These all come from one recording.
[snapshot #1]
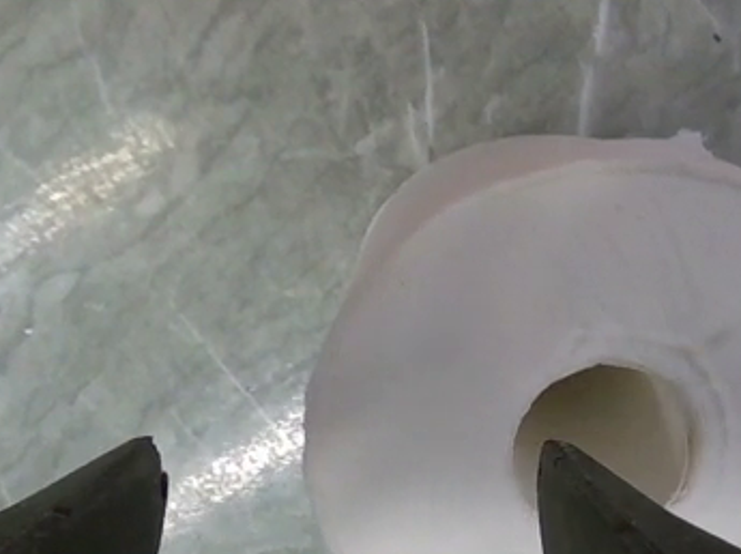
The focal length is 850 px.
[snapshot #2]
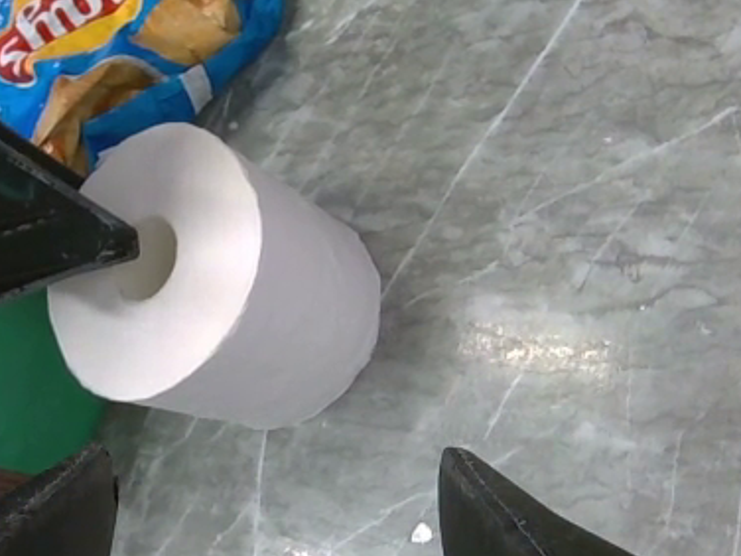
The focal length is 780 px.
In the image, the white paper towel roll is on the left.
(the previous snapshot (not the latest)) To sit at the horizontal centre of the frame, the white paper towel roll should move left.
